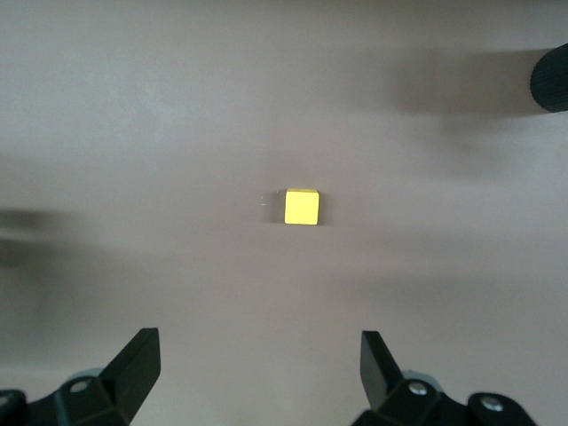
The estimated width of the yellow block at (303, 201) is 5.0 cm.
